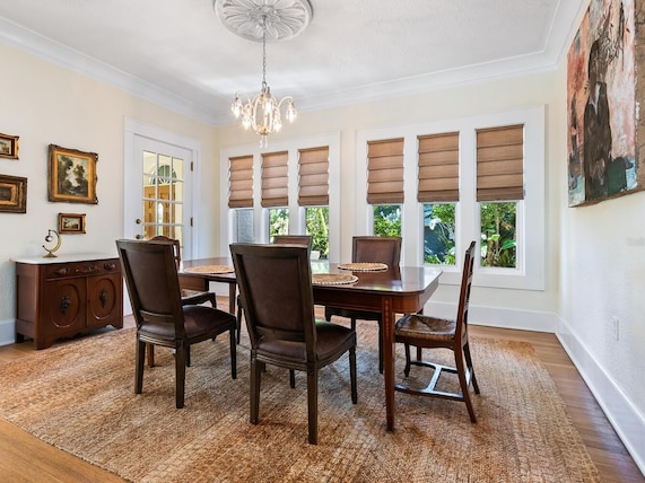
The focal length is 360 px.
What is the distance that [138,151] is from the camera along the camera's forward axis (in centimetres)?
420

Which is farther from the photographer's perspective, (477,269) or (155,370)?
(477,269)

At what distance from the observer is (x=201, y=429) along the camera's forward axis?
1816mm

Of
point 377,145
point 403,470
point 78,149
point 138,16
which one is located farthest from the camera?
point 377,145

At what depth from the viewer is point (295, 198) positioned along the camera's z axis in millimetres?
4838

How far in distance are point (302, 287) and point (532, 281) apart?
119 inches

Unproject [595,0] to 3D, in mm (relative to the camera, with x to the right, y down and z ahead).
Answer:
(1686, -1490, 2296)

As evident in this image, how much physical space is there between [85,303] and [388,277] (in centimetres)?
277

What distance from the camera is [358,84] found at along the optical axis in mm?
4252

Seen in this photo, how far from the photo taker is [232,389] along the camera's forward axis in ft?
7.43

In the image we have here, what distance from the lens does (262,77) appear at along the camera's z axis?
4023 mm

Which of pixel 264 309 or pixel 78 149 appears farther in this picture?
pixel 78 149

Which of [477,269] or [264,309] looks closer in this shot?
[264,309]

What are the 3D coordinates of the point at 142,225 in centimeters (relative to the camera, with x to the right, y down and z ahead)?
(-216, -20, 428)

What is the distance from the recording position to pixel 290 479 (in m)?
1.46

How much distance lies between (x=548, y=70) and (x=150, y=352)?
4.42 m

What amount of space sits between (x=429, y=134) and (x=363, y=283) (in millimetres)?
2731

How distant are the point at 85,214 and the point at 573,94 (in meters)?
4.56

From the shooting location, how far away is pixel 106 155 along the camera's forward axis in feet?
12.6

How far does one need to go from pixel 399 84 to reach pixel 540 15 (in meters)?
1.51

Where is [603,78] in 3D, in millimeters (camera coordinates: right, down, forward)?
(1600, -930, 2119)

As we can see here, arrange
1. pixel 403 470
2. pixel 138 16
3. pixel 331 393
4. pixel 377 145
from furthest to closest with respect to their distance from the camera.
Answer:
1. pixel 377 145
2. pixel 138 16
3. pixel 331 393
4. pixel 403 470

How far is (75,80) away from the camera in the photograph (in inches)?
139
